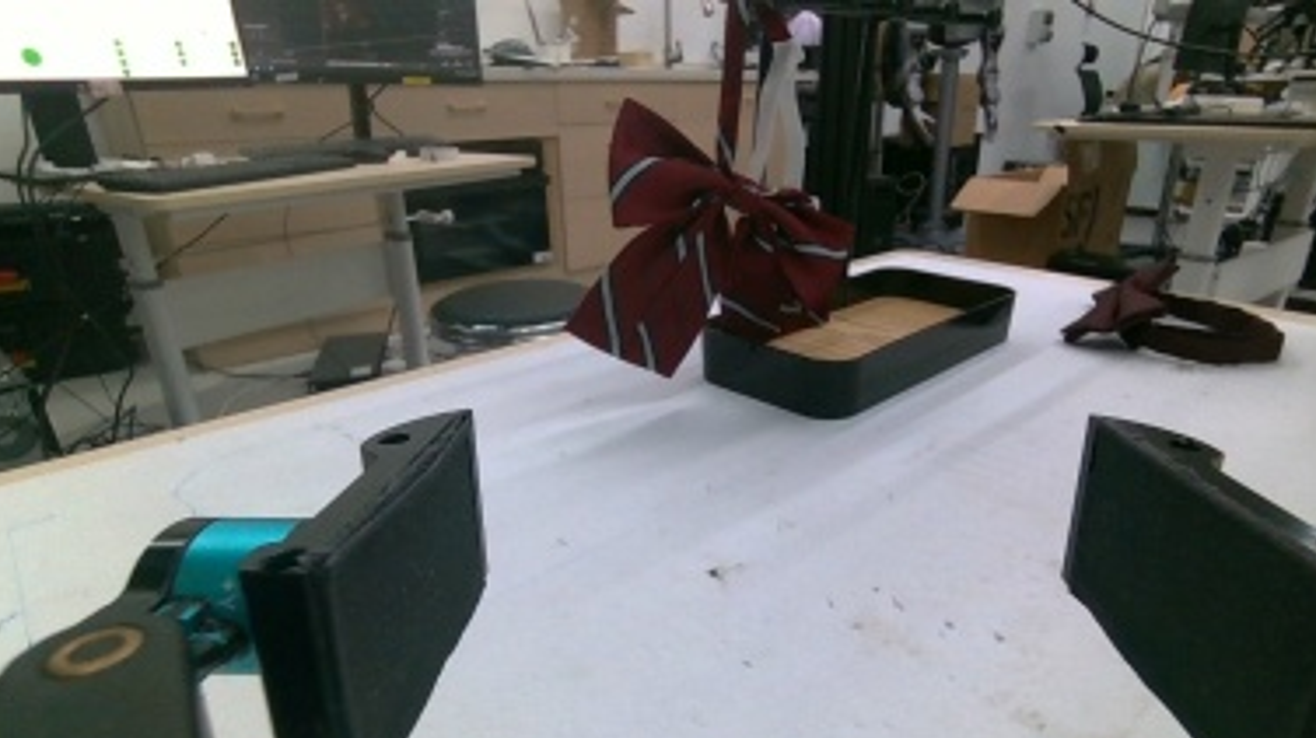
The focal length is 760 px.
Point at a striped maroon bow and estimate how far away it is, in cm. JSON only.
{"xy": [764, 264], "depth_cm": 36.8}
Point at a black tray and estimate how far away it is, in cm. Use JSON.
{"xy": [820, 389], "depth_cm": 36.1}
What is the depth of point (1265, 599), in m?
0.068
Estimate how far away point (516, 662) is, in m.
0.214
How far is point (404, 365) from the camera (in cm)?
212.8
